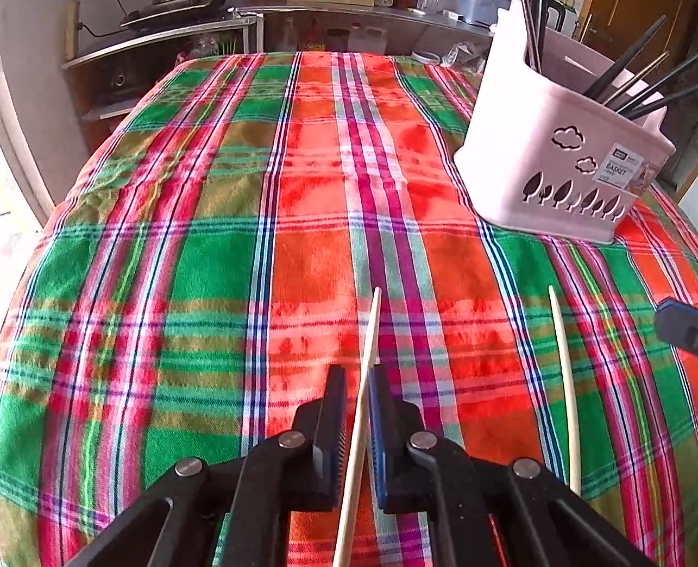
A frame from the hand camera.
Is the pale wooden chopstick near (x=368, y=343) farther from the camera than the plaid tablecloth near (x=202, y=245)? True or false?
False
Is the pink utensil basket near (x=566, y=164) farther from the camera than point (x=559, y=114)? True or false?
True
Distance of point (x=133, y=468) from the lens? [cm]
Approximately 10.3 centimetres.
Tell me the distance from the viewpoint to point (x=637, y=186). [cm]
The depth is 17.7 centimetres.
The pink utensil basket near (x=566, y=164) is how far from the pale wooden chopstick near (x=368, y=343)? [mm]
Around 170 millimetres.
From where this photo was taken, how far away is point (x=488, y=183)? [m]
Point (x=488, y=183) sits about 0.212 metres away.
